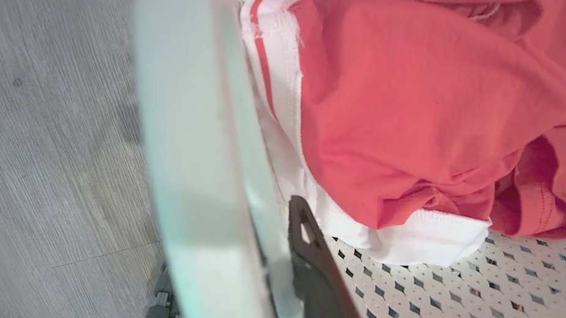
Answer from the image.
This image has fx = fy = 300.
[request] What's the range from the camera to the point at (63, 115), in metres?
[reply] It's about 0.359 metres away.
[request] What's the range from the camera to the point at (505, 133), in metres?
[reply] It's about 0.139 metres away.
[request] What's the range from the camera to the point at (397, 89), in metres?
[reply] It's about 0.129 metres away.
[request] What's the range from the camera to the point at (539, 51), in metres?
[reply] It's about 0.130 metres away.
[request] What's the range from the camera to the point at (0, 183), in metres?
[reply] It's about 0.365 metres away.
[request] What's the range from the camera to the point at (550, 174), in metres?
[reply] It's about 0.167 metres away.
